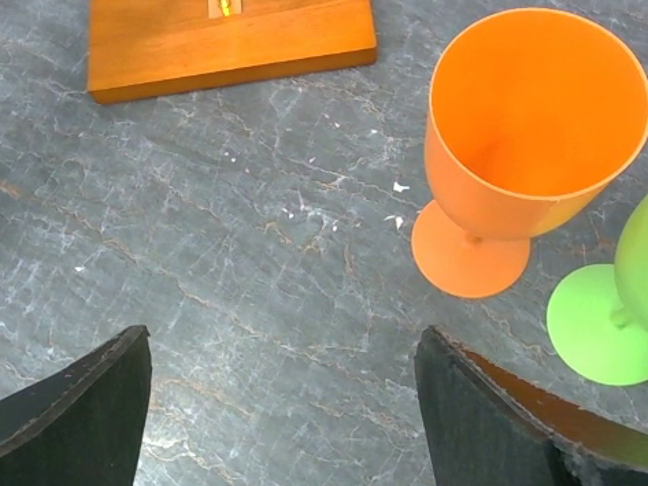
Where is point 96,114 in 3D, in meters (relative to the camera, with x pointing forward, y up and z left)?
(0.443, 0.097, 0.173)

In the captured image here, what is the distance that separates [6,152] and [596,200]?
421mm

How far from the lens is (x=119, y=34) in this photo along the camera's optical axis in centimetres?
44.1

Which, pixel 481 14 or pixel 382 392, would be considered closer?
pixel 382 392

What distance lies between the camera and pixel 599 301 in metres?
0.367

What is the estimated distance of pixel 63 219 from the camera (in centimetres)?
41.6

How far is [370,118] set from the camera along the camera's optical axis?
1.393 ft

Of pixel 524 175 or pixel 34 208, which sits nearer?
pixel 524 175

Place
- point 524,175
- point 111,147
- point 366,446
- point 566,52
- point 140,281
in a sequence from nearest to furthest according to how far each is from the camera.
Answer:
point 566,52
point 524,175
point 366,446
point 140,281
point 111,147

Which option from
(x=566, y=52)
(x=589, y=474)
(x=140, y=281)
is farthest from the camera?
(x=140, y=281)

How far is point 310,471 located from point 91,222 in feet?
0.748

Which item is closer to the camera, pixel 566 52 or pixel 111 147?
pixel 566 52

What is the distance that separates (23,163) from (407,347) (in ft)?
1.019

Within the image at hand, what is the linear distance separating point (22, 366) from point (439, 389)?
0.345 meters

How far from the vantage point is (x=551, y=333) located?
36.4cm

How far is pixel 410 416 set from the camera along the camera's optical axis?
13.96 inches

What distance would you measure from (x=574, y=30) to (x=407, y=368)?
206 millimetres

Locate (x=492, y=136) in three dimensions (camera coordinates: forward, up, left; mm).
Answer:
(312, 54, -86)

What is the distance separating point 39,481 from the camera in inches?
3.07

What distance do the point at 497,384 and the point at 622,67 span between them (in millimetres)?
187

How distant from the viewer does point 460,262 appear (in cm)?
38.2

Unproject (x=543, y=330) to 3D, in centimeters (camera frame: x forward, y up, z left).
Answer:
(36.7, -5.4, -13.3)

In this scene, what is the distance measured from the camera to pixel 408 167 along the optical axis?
409 mm
